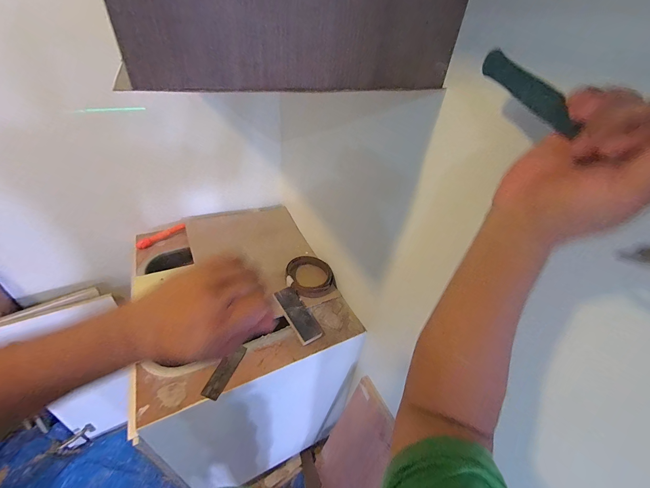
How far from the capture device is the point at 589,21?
0.35 metres

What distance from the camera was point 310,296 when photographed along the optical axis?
82.5 centimetres

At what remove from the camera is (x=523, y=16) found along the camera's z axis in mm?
379

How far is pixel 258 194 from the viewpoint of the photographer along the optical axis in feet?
3.65

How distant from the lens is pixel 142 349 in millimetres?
227

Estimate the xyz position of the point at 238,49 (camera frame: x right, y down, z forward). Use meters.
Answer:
(-0.081, -0.182, 0.261)

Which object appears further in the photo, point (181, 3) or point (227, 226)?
point (227, 226)

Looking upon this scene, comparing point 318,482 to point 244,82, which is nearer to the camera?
point 244,82

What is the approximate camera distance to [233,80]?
0.888 feet

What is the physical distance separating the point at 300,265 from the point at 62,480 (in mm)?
1323

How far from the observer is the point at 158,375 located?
63.7 centimetres

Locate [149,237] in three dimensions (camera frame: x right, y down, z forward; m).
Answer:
(-0.605, -0.023, 0.958)

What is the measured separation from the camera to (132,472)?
1.15m

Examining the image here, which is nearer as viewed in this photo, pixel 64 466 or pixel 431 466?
pixel 431 466

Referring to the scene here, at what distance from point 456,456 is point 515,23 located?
0.53m

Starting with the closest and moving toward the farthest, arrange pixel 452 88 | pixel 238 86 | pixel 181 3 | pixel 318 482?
pixel 181 3 → pixel 238 86 → pixel 452 88 → pixel 318 482

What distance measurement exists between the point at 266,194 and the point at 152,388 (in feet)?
2.41

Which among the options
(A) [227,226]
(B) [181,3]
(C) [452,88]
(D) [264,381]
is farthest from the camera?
(A) [227,226]

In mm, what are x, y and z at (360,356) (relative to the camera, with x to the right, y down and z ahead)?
(111, 351, 873)

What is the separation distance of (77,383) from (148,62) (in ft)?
0.91

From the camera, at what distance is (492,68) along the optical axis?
275 millimetres

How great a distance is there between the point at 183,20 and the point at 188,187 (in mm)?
972

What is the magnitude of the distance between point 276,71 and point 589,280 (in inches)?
15.48
